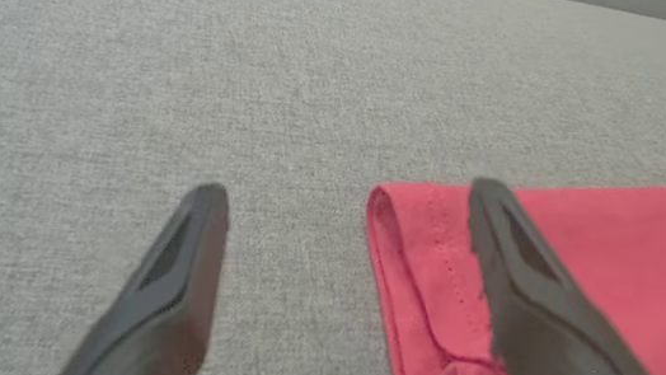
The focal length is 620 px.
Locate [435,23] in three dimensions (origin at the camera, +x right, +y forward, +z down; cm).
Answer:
(5.1, 30.2, -8.1)

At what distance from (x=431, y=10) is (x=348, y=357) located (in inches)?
8.21

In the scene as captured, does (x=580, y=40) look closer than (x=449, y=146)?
No

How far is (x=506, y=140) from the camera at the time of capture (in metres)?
0.238

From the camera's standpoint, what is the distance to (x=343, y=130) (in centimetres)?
22.0

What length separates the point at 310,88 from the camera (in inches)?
9.20

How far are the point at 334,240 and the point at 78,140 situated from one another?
0.272 feet

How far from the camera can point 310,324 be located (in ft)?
0.537

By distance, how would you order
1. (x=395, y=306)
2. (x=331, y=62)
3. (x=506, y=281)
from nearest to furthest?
(x=506, y=281)
(x=395, y=306)
(x=331, y=62)

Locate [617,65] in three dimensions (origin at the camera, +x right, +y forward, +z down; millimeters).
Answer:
(148, 318, -64)

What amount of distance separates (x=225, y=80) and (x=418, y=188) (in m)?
0.087

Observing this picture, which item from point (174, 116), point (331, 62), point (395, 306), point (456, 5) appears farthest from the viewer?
point (456, 5)

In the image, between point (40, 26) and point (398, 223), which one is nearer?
point (398, 223)

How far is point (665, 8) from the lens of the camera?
0.615m

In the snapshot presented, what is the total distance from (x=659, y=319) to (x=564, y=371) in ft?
0.416

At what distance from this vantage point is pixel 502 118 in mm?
248

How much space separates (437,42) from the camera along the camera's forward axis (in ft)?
0.940

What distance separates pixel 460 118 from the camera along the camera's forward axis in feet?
0.790

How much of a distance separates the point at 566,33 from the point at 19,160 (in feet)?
0.916

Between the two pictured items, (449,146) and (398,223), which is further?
(449,146)

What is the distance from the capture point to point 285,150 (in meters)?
0.205

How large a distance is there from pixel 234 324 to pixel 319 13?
16.8 cm

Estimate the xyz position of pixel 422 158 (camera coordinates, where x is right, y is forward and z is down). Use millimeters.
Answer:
(32, 218, -10)
